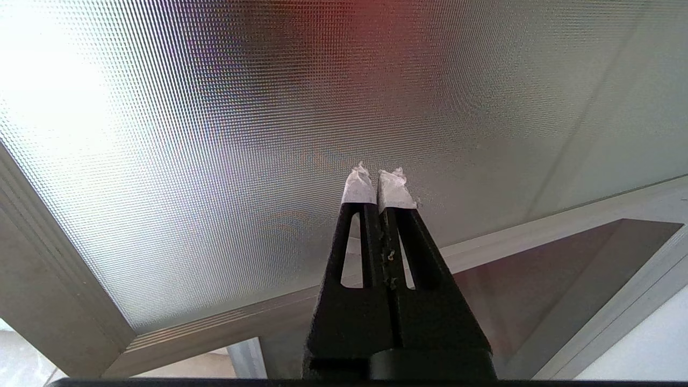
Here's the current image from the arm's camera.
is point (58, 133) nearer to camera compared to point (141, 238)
yes
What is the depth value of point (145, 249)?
387 millimeters
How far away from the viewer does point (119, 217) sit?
354 millimeters
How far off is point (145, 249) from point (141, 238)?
16 millimeters
